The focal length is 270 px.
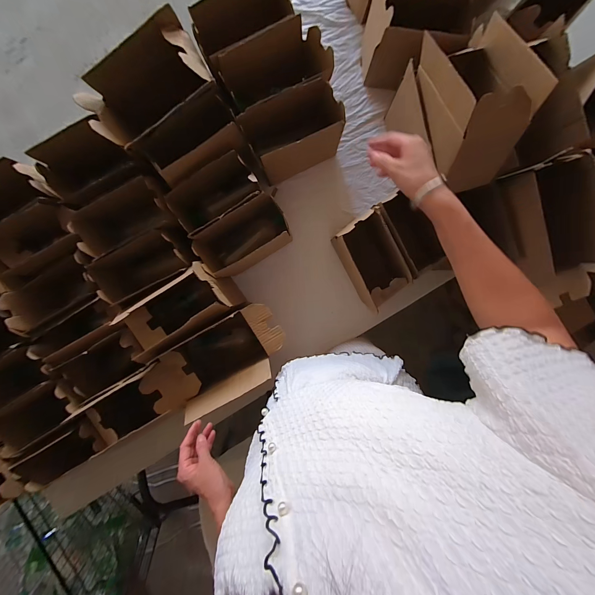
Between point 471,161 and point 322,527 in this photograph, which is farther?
point 471,161

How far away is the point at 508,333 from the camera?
10.63 inches

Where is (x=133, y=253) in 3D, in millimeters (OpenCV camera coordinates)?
(-410, -111, 678)

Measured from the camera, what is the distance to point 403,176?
0.40 meters

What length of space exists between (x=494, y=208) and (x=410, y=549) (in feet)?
2.08

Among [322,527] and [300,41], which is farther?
[300,41]

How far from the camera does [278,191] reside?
2.437 feet

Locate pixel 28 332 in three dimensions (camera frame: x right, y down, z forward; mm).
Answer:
(-637, 84, 642)

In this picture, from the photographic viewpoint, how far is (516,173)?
1.736 feet

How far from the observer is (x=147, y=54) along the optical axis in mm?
526

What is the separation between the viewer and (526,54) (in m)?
0.41

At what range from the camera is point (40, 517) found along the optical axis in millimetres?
944

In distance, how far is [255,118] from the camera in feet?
1.96

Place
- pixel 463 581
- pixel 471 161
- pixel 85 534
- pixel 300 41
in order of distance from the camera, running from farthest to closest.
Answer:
pixel 85 534 → pixel 300 41 → pixel 471 161 → pixel 463 581

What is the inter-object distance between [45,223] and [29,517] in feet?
3.31

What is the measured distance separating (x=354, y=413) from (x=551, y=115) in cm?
72.1

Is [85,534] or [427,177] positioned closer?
[427,177]

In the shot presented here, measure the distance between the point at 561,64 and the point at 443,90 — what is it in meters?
0.28

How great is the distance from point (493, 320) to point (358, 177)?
0.52 metres

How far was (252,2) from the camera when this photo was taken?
0.54 meters

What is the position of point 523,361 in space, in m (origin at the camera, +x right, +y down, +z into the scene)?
(0.200, 0.056, 0.240)

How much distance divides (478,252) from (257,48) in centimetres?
59.0

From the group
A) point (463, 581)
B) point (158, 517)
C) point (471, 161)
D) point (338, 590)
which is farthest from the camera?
point (158, 517)
